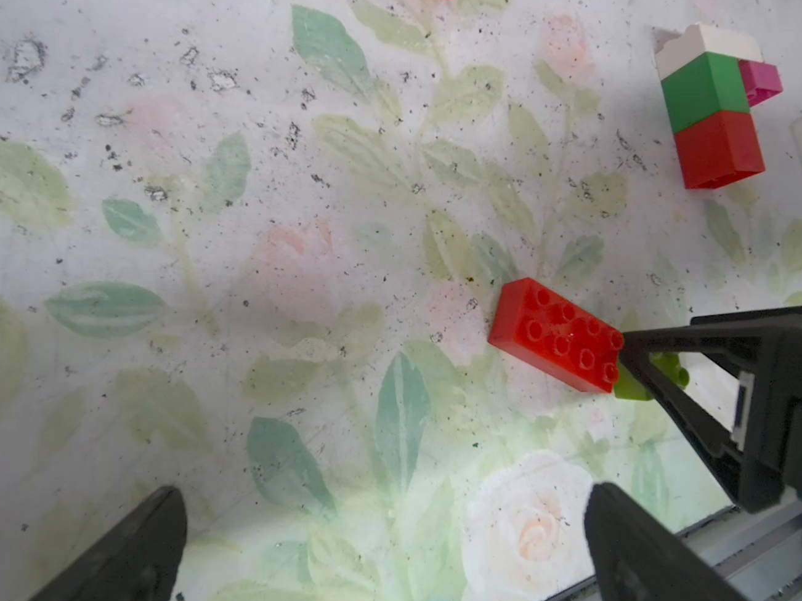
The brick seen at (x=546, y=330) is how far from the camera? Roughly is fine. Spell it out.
twenty centimetres
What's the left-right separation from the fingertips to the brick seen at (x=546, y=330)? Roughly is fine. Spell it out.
seven centimetres right
